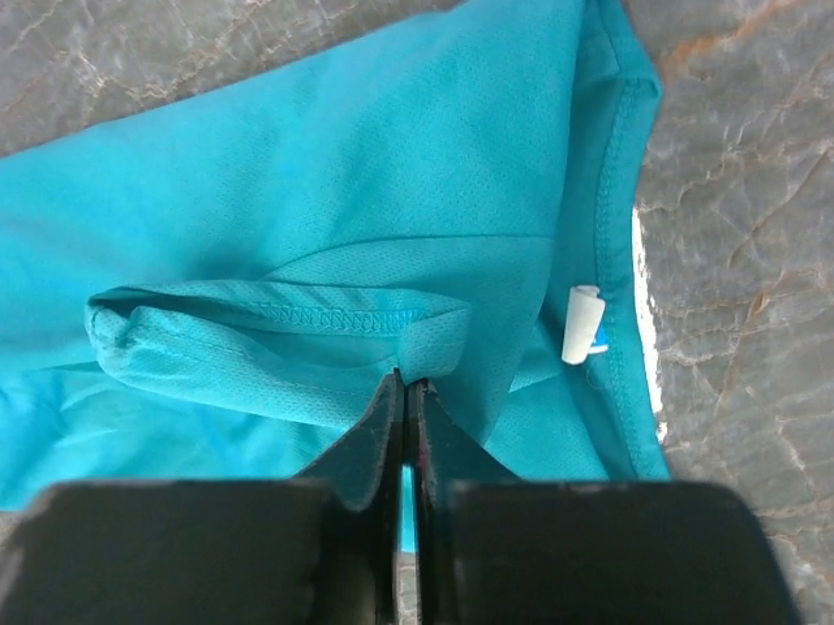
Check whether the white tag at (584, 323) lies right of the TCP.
yep
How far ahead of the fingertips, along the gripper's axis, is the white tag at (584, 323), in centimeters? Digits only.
3.8
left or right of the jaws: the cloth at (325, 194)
left
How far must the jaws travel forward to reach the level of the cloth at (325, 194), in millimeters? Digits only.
76
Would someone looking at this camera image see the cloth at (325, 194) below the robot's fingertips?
nope
